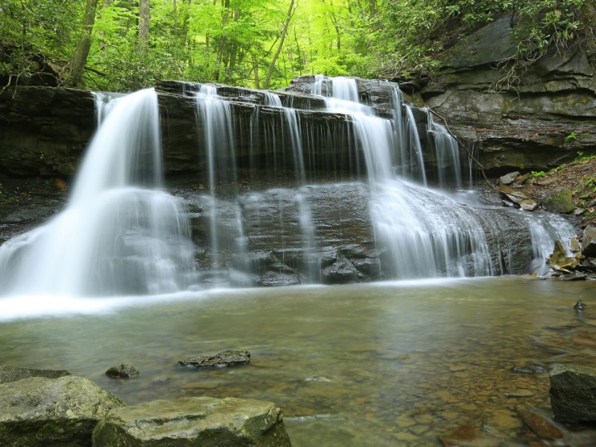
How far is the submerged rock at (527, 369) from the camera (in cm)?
299.0
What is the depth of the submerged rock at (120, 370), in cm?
310.7
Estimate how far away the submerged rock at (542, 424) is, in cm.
220.7
